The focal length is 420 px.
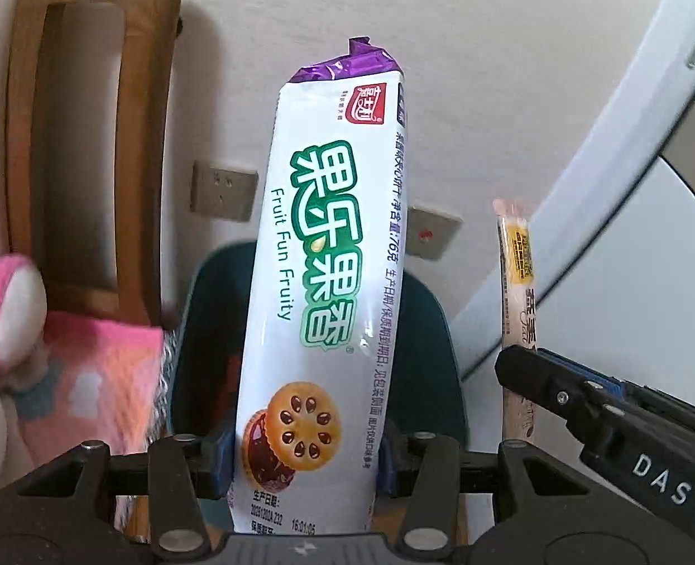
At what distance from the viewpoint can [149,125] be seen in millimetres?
356

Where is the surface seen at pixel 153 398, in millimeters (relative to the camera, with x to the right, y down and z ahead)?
(-258, 153, 501)

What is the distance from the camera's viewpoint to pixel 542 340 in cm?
60.1

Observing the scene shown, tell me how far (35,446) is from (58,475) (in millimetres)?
483

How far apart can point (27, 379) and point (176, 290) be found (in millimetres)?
277

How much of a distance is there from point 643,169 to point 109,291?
0.762 meters

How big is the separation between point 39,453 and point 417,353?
0.470m

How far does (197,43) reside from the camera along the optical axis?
376mm

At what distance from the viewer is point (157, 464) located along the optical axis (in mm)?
78

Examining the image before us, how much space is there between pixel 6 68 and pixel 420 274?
25.96 inches

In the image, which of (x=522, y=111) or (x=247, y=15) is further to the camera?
(x=522, y=111)

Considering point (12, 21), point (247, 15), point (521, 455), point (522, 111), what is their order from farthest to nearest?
1. point (522, 111)
2. point (247, 15)
3. point (12, 21)
4. point (521, 455)

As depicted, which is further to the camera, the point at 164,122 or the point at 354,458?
the point at 164,122

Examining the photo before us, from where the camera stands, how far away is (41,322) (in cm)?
40.6

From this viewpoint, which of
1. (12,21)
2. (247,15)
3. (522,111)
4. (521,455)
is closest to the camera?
(521,455)

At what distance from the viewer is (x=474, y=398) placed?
29.07 inches

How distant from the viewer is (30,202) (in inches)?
15.38

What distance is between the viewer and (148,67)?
0.312 meters

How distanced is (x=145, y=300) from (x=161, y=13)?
366mm

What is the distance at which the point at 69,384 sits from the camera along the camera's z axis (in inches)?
17.90

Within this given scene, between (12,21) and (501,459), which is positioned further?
(12,21)

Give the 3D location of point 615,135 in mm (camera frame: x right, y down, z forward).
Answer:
(350, -196, 436)

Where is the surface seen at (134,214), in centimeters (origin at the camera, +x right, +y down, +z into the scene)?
(-23.4, -8.0, 42.0)
